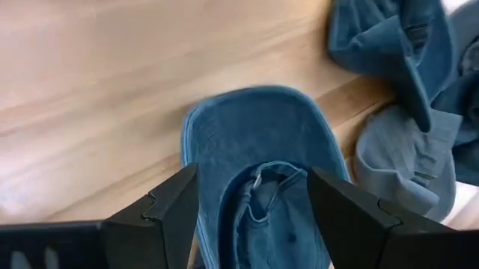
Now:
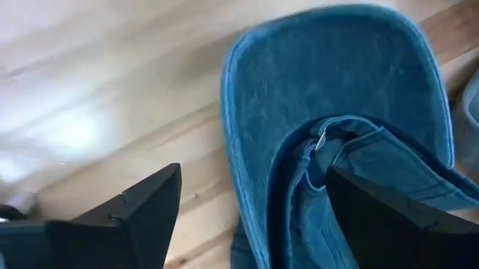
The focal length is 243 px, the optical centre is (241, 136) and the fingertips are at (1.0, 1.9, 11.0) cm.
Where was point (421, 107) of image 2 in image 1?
[325, 153]
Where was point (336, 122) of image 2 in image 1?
[268, 167]
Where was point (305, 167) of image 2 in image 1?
[247, 202]
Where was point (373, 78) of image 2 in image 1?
[291, 134]
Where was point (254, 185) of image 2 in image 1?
[207, 219]
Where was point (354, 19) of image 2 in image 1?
[273, 95]
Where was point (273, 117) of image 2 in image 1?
[220, 164]
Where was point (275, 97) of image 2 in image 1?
[222, 148]
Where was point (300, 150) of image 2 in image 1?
[242, 189]
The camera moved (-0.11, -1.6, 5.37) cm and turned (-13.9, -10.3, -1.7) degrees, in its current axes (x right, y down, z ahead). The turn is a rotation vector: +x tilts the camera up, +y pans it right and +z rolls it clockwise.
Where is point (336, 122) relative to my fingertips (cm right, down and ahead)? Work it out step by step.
Match in image 1: (268, 167)
Lens distortion: small
Without the rotation = (268, 167) rotated by (13.9, 10.3, 1.7) degrees = (314, 109)
Parallax in x = 314 - 336 = -22 px
Pixels from centre = 314 - 241 = 73 px
Depth = (focal length * move right - pixels from centre * move ahead) / parallax = (243 * (-0.11) - 73 * 5.37) / (-22) = (-26.73 - 392.01) / (-22) = -418.74 / (-22) = 19.0 cm
Right of the camera = (x - centre x) * depth / focal length = (336 - 241) * 19.0 / 243 = 7.4 cm
Down from the camera = (y - centre y) * depth / focal length = (122 - 136) * 19.0 / 243 = -1.1 cm
From the fingertips = (right, down, depth) - fingertips = (7.4, -1.1, 19.0) - (1.0, 1.9, 11.0) = (6.4, -3.0, 8.0) cm
Between the fingers? no
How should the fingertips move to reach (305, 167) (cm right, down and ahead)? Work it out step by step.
Match in image 1: (247, 202)
Lens distortion: small
Without the rotation = (247, 202) rotated by (13.9, 10.3, 1.7) degrees = (290, 143)
Parallax in y = 143 - 167 = -24 px
Pixels from centre = 143 - 136 = 7 px
Depth = (focal length * move down - pixels from centre * move ahead) / parallax = (243 * (-1.6) - 7 * 5.37) / (-24) = (-388.8 - 37.59) / (-24) = -426.39 / (-24) = 17.8 cm
Right of the camera = (x - centre x) * depth / focal length = (305 - 241) * 17.8 / 243 = 4.7 cm
Down from the camera = (y - centre y) * depth / focal length = (167 - 136) * 17.8 / 243 = 2.3 cm
From the fingertips = (right, down, depth) - fingertips = (4.7, 2.3, 17.8) - (1.0, 1.9, 11.0) = (3.7, 0.4, 6.8) cm
Between the fingers? no
